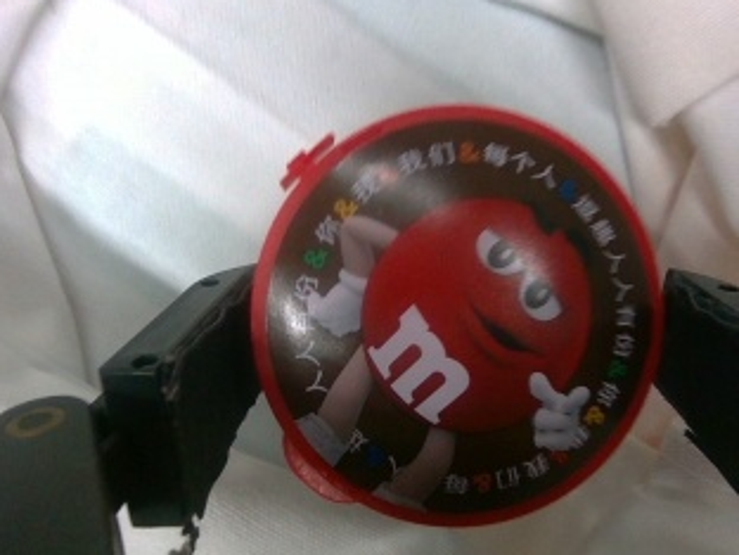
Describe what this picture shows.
A round, red-rimmed M&M's candy container with a cartoon character on its lid sits between two black gripper fingers, with pale, creased fabric behind it.
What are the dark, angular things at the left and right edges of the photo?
Black gripper fingers
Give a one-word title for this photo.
Candy
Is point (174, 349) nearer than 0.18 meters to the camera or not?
Yep.
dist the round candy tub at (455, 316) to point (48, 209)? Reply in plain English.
Just about 0.119 meters.
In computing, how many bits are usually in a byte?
A byte usually has eight bits.
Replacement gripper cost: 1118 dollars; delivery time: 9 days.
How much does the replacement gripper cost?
The replacement gripper costs 1118 dollars.
